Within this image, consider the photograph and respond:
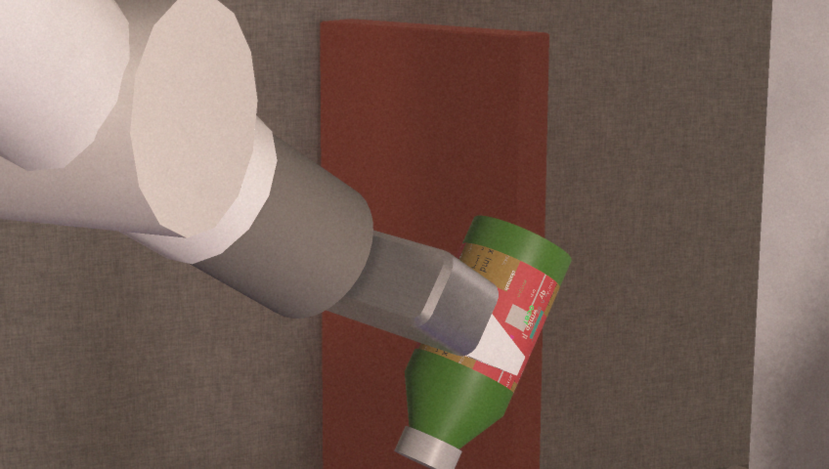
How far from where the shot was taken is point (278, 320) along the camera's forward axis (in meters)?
3.543

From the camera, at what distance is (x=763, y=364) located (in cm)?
117.2

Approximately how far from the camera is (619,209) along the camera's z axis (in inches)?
150.23

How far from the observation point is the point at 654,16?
3751mm

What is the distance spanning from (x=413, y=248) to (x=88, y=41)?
0.200 meters

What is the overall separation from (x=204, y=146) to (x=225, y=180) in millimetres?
21

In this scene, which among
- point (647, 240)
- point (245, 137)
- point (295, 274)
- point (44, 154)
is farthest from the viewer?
point (647, 240)

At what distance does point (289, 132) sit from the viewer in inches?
136.59

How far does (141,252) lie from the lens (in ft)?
11.143

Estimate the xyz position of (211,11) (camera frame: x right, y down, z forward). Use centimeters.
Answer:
(-7.4, -8.1, 59.3)

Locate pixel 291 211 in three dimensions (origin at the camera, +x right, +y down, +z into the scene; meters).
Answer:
(-0.049, -0.009, 0.651)

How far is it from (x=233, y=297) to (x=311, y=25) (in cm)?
60.2

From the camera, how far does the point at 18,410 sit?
132.38 inches

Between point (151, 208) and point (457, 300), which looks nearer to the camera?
point (151, 208)

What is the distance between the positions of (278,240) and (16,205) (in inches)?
4.23

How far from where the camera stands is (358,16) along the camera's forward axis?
3477mm

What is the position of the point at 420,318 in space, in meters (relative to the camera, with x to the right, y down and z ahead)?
(0.003, 0.034, 0.662)

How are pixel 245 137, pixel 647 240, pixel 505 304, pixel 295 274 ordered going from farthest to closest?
pixel 647 240 > pixel 505 304 > pixel 295 274 > pixel 245 137

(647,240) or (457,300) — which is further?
(647,240)

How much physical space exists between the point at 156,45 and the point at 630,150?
329.1 centimetres

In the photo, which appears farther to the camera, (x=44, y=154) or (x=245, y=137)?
(x=245, y=137)

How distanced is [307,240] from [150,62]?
12.8cm

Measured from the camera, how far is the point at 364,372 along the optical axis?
3453 millimetres
